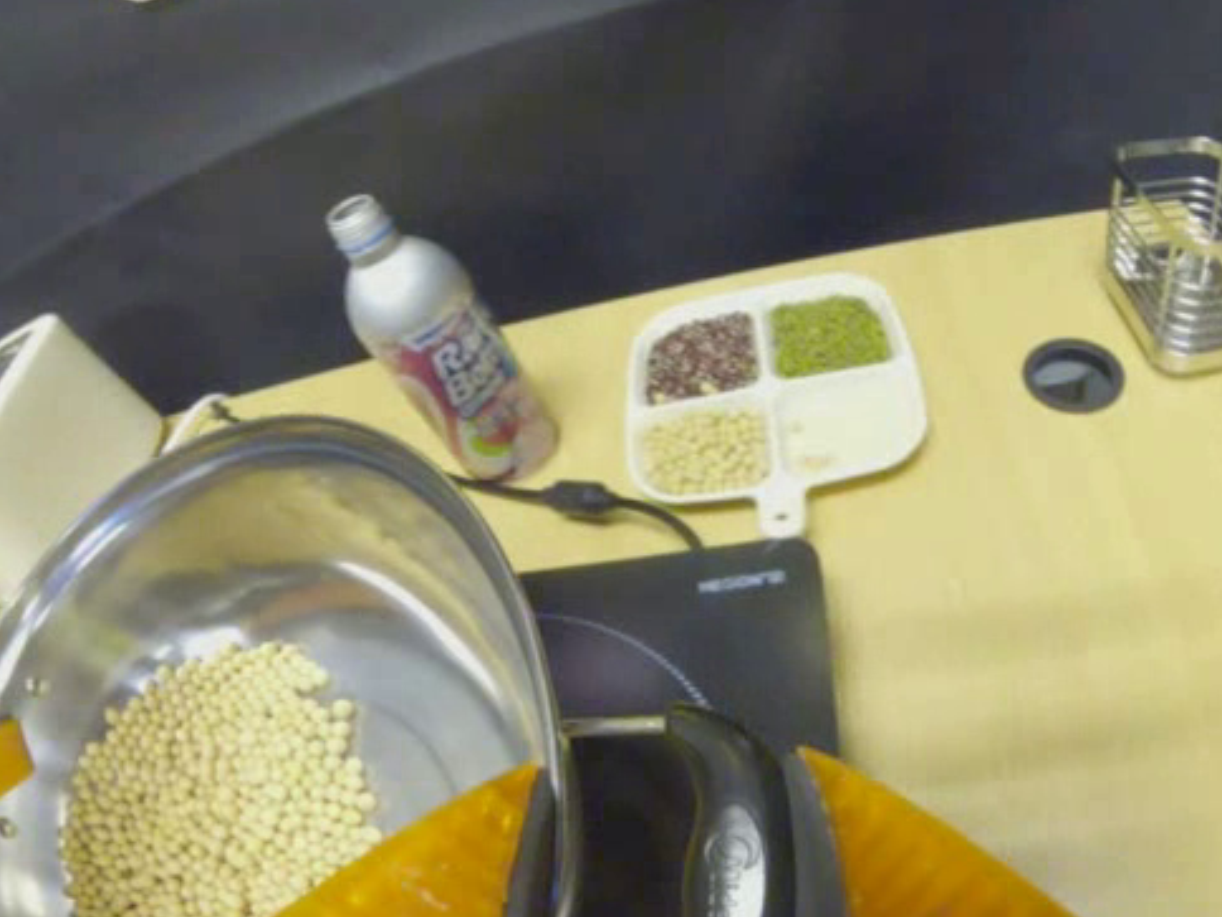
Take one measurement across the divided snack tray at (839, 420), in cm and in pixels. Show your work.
Actual size ≈ 16.0 cm
Edges: (626, 441), (917, 379)
Size in the image = sqrt((917 - 626)^2 + (441 - 379)^2) = 298 px
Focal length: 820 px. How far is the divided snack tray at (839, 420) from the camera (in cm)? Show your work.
Distance from the camera = focal length * actual size / size in the image = 820 * 16.0 / 298 = 44.0 cm
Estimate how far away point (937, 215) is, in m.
0.612
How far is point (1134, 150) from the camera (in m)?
0.354
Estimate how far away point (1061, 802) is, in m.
0.251
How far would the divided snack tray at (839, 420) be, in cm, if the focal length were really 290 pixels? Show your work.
Distance from the camera = focal length * actual size / size in the image = 290 * 16.0 / 298 = 15.6 cm
